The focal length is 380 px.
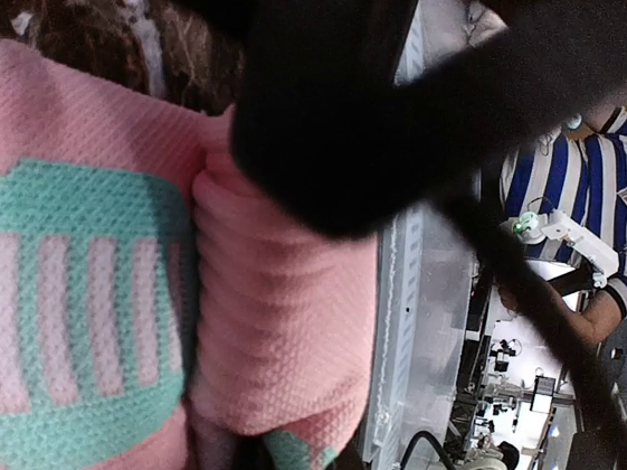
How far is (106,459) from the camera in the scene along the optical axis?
46 millimetres

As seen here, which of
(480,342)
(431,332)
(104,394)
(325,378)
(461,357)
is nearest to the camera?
(104,394)

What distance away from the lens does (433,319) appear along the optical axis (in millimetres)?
320

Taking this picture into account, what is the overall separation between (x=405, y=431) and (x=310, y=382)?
0.925 ft

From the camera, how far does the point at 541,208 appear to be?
798 millimetres

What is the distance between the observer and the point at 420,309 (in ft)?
0.871

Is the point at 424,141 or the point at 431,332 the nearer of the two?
the point at 424,141

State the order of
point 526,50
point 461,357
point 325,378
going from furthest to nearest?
point 461,357
point 325,378
point 526,50

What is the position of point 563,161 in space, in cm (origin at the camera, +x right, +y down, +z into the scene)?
(59.3, -16.7, 76.4)

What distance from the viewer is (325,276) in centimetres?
6.1

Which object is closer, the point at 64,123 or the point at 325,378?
the point at 64,123

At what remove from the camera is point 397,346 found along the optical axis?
0.222m

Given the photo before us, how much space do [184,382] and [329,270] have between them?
0.032 metres

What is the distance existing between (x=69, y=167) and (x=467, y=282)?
56.5cm

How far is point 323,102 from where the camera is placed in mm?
31

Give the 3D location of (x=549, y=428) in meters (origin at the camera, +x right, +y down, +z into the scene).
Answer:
(1.907, 1.535, 2.415)

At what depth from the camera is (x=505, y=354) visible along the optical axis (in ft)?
9.215

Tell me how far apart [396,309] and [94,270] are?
7.24 inches

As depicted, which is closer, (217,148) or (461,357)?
(217,148)

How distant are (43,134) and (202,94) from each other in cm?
4.5

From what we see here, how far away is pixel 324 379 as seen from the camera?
68mm

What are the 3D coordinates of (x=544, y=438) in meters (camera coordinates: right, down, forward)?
(1.901, 1.640, 2.438)

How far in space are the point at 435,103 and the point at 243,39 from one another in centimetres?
7.6
